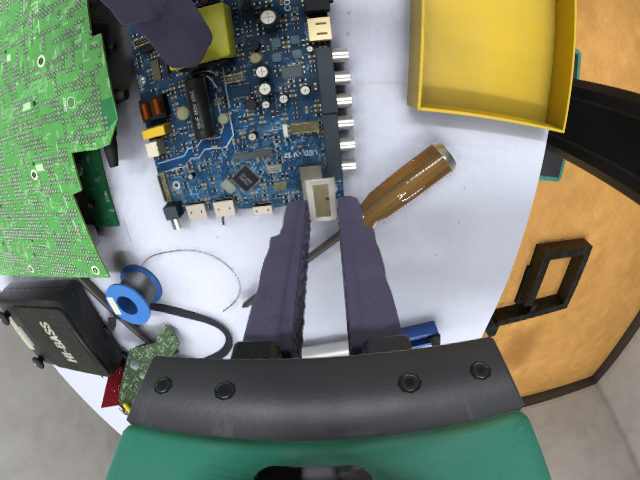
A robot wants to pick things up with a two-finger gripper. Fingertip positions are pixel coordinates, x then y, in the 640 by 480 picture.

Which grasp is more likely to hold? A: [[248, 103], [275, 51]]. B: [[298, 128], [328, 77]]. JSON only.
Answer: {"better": "A", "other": "misses"}

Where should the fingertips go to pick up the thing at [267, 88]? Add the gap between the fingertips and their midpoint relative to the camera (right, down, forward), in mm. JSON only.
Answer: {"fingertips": [[241, 82], [293, 76]], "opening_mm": 31, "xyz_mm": [-30, -92, 160]}

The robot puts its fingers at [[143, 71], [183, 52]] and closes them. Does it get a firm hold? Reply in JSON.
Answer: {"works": false, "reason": "misses"}

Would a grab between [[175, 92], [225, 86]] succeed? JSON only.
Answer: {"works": true}

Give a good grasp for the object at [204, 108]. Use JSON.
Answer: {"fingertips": [[181, 107], [233, 101]]}

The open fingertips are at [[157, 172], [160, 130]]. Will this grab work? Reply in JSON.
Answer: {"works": false, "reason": "finger_hits_object"}

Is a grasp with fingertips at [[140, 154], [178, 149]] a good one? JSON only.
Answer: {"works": true}

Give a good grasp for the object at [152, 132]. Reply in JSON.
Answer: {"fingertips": [[139, 148], [184, 123]]}

